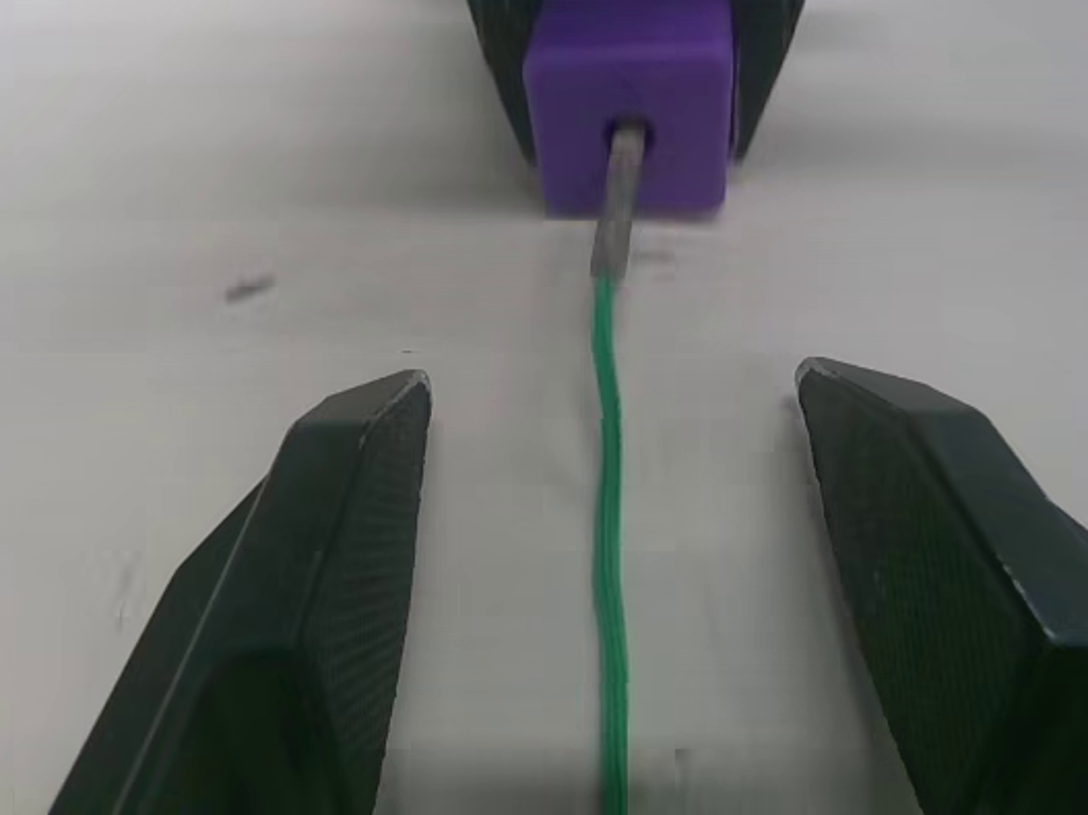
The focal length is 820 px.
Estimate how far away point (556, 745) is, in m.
0.082
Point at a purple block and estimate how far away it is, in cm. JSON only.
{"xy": [632, 36], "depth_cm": 11.1}
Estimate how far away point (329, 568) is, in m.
0.063
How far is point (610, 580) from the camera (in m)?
0.092
